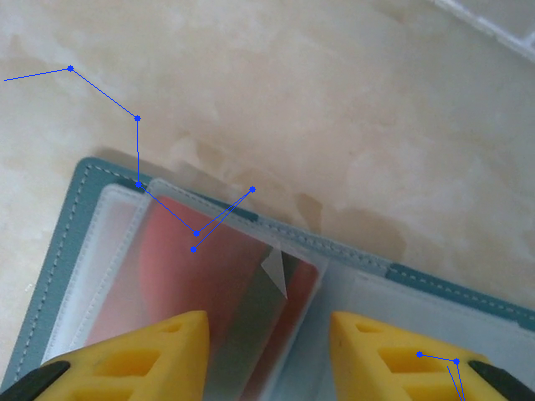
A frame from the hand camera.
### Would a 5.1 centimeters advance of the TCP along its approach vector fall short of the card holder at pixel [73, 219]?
No.

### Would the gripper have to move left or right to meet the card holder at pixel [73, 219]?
The answer is left.

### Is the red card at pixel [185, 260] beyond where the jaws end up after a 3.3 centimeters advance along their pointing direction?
No.

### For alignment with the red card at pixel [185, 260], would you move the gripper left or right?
Left, no doubt.

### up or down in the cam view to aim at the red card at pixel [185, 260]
Move up in the image.

